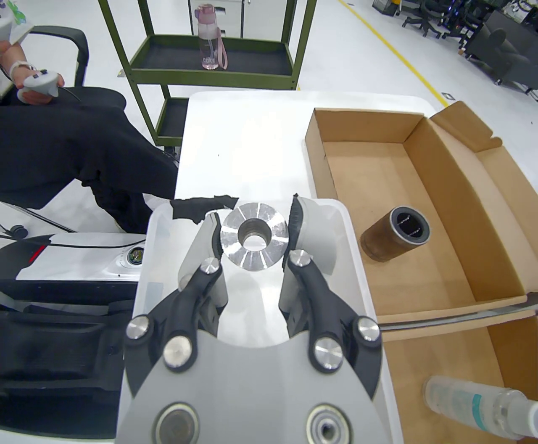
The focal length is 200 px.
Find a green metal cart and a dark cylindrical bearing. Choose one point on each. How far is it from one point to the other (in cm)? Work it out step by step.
Green metal cart: pixel (213, 79), depth ≈ 75.1 cm
Dark cylindrical bearing: pixel (394, 238), depth ≈ 22.5 cm
Offset in the image plane ≈ 63.5 cm
Depth offset = 75.1 - 22.5 = 52.6 cm
Distance = √(offset in the image plane² + depth offset²) = √(63.5² + 52.6²) = 82.5 cm
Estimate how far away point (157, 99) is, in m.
1.327
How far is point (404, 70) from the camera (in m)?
1.790
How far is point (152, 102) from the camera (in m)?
1.312
